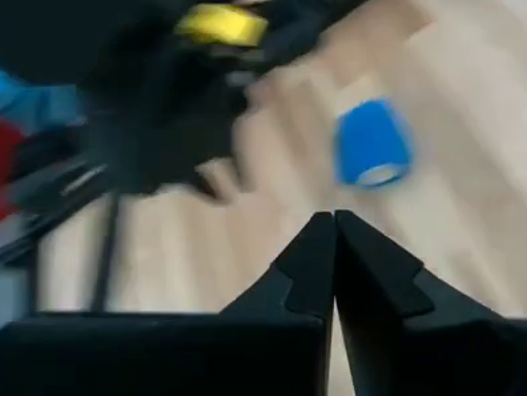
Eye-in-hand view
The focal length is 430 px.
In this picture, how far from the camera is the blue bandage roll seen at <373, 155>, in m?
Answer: 0.348 m
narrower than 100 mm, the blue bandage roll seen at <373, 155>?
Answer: yes
